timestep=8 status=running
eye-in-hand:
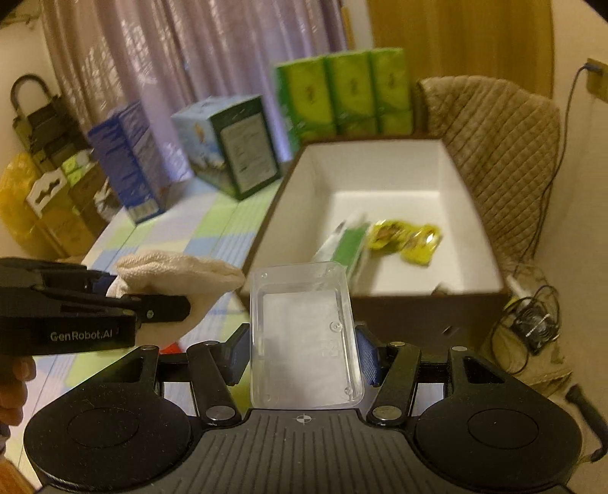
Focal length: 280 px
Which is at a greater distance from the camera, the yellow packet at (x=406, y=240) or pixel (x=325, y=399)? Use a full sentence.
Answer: Between pixel (x=325, y=399) and the yellow packet at (x=406, y=240), the one that lies farther from the camera is the yellow packet at (x=406, y=240).
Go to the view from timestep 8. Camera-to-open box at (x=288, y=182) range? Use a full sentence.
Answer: The open box at (x=288, y=182) appears at a camera distance of 39.9 cm.
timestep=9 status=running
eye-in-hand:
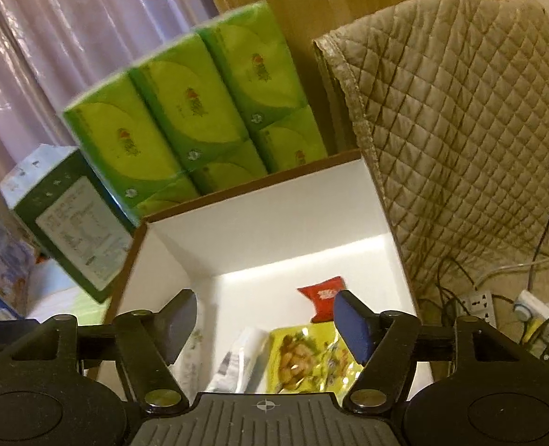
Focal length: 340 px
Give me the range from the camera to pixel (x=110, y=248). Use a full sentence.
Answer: From where the picture was taken, pixel (x=110, y=248) is about 47.5 cm away.
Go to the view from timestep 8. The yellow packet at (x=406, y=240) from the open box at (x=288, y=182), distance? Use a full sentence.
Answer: The real-world distance between the yellow packet at (x=406, y=240) and the open box at (x=288, y=182) is approximately 19.1 cm.
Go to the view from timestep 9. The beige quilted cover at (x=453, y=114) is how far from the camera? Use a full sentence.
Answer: The beige quilted cover at (x=453, y=114) lies at roughly 45.5 cm from the camera.
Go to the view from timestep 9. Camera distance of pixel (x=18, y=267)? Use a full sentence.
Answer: The z-distance from the camera to pixel (x=18, y=267) is 59.7 cm.
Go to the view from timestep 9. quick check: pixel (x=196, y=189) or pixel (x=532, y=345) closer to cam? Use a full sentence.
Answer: Of pixel (x=196, y=189) and pixel (x=532, y=345), the shallower in depth is pixel (x=196, y=189).
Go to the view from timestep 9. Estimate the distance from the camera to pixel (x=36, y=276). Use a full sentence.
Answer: Measured from the camera, pixel (x=36, y=276) is 61.6 cm away.
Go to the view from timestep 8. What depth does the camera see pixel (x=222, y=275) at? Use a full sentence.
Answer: The range from the camera to pixel (x=222, y=275) is 18.5 cm.
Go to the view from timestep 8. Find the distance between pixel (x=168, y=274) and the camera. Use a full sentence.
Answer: The camera is separated from pixel (x=168, y=274) by 15.9 cm.
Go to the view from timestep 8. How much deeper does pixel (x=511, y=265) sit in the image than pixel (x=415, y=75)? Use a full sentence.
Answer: The difference in camera distance, pixel (x=511, y=265) minus pixel (x=415, y=75), is 20.2 cm.
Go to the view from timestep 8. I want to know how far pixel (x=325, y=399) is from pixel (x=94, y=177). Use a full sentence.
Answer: Pixel (x=94, y=177) lies at a distance from pixel (x=325, y=399) of about 153.6 cm.
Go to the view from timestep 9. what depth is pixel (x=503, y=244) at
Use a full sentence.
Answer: The distance between the lens and pixel (x=503, y=244) is 61.4 cm.
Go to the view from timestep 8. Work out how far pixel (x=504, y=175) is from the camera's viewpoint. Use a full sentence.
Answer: The image puts pixel (x=504, y=175) at a depth of 57.3 cm.
